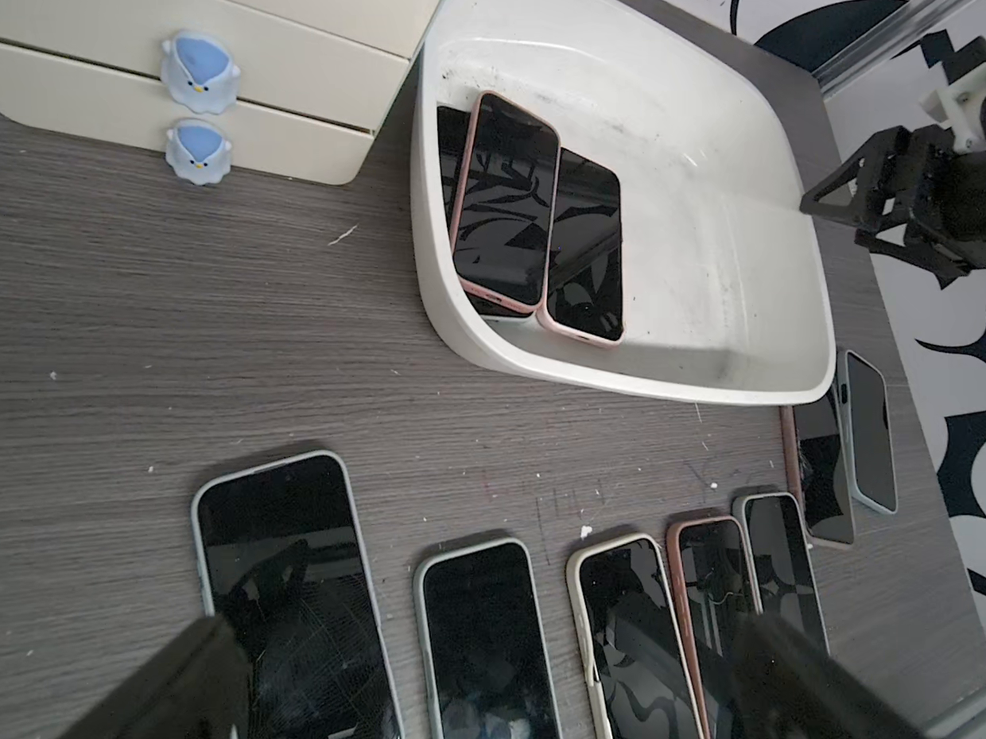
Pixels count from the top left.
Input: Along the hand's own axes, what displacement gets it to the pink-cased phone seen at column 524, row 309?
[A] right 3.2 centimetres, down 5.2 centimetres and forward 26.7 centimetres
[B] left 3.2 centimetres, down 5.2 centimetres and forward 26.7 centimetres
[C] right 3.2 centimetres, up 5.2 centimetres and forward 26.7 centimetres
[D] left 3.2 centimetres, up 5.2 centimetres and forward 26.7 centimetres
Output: A
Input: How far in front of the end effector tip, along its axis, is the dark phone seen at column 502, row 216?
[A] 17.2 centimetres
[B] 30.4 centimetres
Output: B
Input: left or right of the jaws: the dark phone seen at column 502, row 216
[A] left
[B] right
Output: B
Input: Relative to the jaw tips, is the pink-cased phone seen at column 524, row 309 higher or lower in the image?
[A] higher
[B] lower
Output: A
